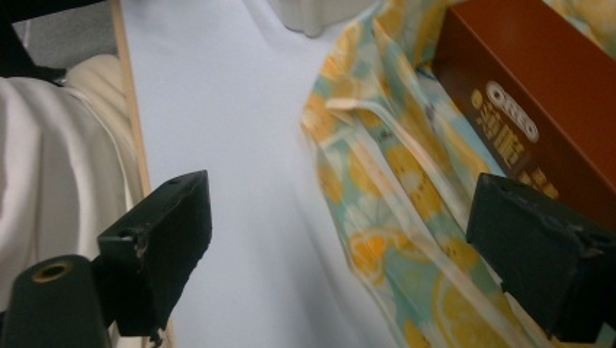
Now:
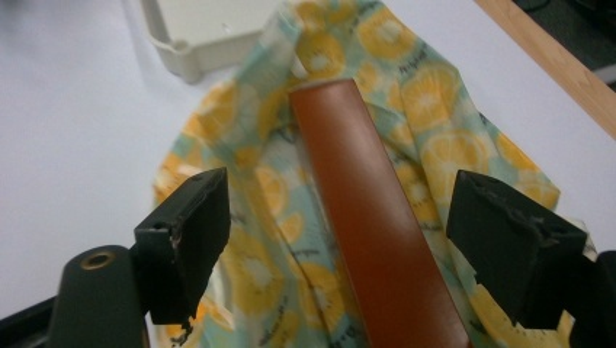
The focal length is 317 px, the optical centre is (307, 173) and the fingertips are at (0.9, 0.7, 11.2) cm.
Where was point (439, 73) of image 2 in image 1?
out of view
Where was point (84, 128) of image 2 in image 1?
[217, 85]
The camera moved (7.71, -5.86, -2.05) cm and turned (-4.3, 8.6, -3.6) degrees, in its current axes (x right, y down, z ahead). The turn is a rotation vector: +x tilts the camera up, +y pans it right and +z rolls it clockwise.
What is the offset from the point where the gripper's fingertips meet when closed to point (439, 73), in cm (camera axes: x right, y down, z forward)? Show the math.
Same point in image 1: out of view, so can't triangulate
Depth ≈ 21.8 cm
Right of the camera = (x − centre x) × depth ÷ focal length = (439 − 307) × 21.8 ÷ 317 = 9.1 cm
Down from the camera = (y − centre y) × depth ÷ focal length = (73 − 173) × 21.8 ÷ 317 = -6.9 cm
Offset = (right, down, depth) − fingertips = (9.1, -6.9, 21.8) − (0.9, 0.7, 11.2) = (8.2, -7.6, 10.6) cm
Would the fingertips close on that exact spot? no
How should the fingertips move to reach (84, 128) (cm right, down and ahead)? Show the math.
Same point in image 1: (217, 85)
Lens distortion: small
Corrected for the turn = (217, 85) rotated by (4.3, -8.6, 3.6) degrees = (167, 45)
Parallax in x = 167 − 84 = 83 px
Pixels from centre = 167 − 307 = -140 px
Depth = (focal length × move right − pixels from centre × move ahead) ÷ parallax = (317 × 7.71 − (-140) × (-2.05)) ÷ 83 = (2444.07 − 287) ÷ 83 = 2157.07 ÷ 83 = 26.0 cm
Right of the camera ≈ -18.5 cm
Down from the camera ≈ -3.8 cm
Offset = (right, down, depth) − fingertips = (-18.5, -3.8, 26.0) − (0.9, 0.7, 11.2) = (-19.4, -4.5, 14.8) cm
Would the fingertips close on that exact spot? no
